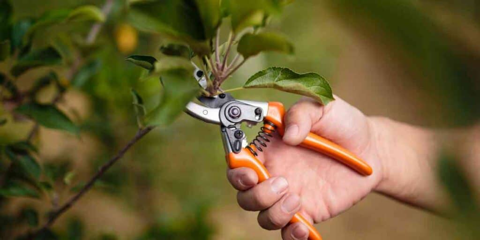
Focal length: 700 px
### How far back from the lens is the orange grip at x=318, y=142 in cm? Number only.
71.4

### camera to the green leaf at x=292, y=83 distance pls
Measure in cm. Number only.
61.3

### Estimate how far from the lens the coil spring at x=262, y=138 is. Measure in cm. Number only.
69.7

### What's the camera depth reading for the spot at x=409, y=180 in cm? Number only.
84.9

### Say whether the spot at x=272, y=142 is located less than 36cm from the camera that shot this. Write 1 for yes and 0 for no.
0

